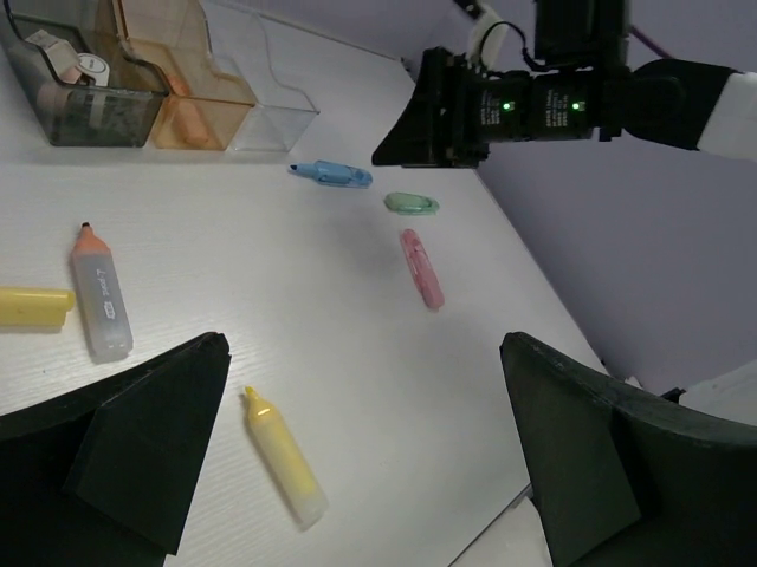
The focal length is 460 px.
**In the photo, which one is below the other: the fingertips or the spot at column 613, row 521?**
The spot at column 613, row 521.

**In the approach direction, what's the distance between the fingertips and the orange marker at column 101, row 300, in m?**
0.103 m.

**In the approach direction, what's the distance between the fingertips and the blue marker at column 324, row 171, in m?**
0.353 m.

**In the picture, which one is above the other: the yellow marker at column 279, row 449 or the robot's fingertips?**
The robot's fingertips.

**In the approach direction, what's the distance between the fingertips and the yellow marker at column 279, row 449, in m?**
0.035 m.

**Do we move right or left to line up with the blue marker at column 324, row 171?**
Left.

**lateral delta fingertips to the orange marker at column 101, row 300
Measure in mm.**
Left by 178 mm.

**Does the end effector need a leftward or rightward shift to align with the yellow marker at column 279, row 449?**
Left.

